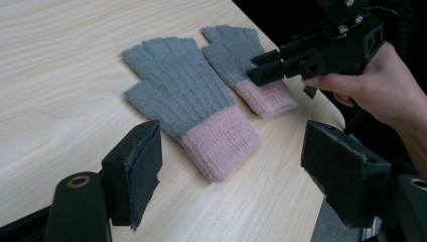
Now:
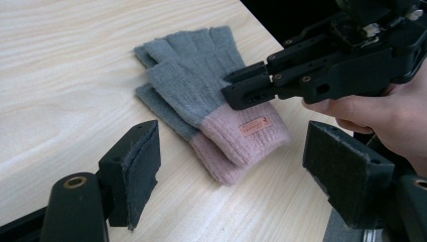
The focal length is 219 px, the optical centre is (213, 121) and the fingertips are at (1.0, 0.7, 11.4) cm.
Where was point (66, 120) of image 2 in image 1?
[57, 127]
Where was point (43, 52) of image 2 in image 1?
[31, 62]
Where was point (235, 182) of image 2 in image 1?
[225, 178]
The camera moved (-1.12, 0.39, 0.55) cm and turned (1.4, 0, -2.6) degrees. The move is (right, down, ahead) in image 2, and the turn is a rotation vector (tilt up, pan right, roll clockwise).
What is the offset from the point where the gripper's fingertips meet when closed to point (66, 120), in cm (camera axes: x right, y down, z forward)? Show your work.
Match in image 1: (57, 127)
Lens distortion: small
Corrected for the turn = (57, 127) rotated by (-1.4, 0, 2.6) degrees = (57, 125)
Parallax in x = 57 - 66 = -9 px, too small to triangulate
Depth by eye ≈ 15.8 cm
Right of the camera = (x - centre x) × depth / focal length = (66 - 213) × 15.8 / 219 = -10.6 cm
Down from the camera = (y - centre y) × depth / focal length = (120 - 121) × 15.8 / 219 = -0.1 cm
From the fingertips = (right, down, depth) - fingertips = (-10.6, -0.1, 15.8) - (1.0, 0.7, 11.4) = (-11.6, -0.8, 4.4) cm
Would the fingertips close on that exact spot? no
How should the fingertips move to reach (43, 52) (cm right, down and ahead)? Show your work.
Match in image 1: (31, 62)
Lens distortion: small
Corrected for the turn = (31, 62) rotated by (-1.4, 0, 2.6) degrees = (35, 60)
Parallax in x = 35 - 43 = -8 px, too small to triangulate
Depth by eye ≈ 17.2 cm
Right of the camera = (x - centre x) × depth / focal length = (43 - 213) × 17.2 / 219 = -13.4 cm
Down from the camera = (y - centre y) × depth / focal length = (52 - 121) × 17.2 / 219 = -5.4 cm
From the fingertips = (right, down, depth) - fingertips = (-13.4, -5.4, 17.2) - (1.0, 0.7, 11.4) = (-14.4, -6.1, 5.8) cm
Would the fingertips close on that exact spot? no
